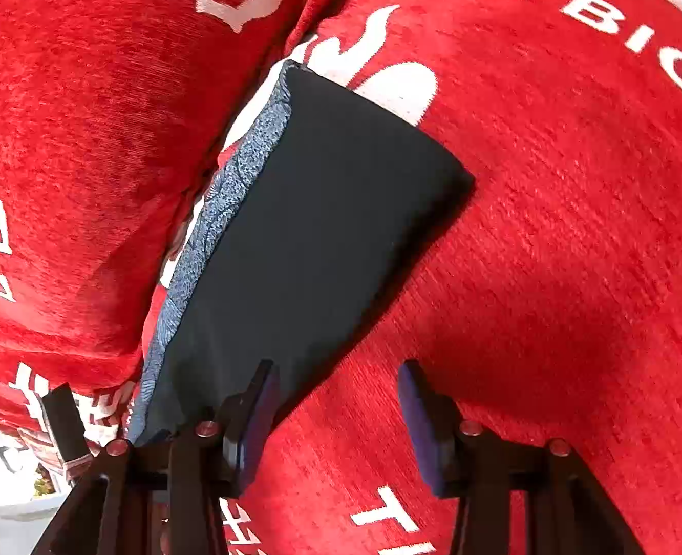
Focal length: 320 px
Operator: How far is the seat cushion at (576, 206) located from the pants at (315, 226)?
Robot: My estimate is 11.7 cm.
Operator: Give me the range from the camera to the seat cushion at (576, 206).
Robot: Close to 8.8 cm.
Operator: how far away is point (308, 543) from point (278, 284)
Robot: roughly 17.8 cm
